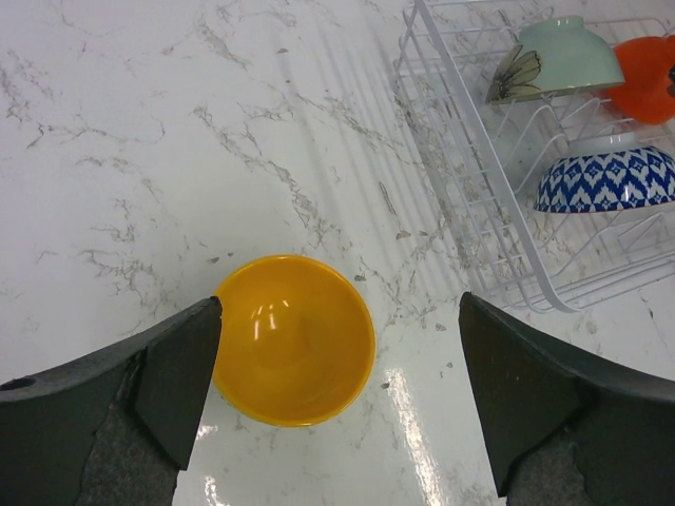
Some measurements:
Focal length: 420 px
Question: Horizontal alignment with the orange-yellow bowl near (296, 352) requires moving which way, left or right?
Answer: left

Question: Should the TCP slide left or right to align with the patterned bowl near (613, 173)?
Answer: right

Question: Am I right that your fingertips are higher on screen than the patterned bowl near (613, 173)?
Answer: Nope.

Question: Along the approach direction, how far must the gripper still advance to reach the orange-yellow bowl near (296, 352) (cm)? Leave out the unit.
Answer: 5.7

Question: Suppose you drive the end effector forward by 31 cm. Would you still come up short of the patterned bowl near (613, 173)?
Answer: Nope.

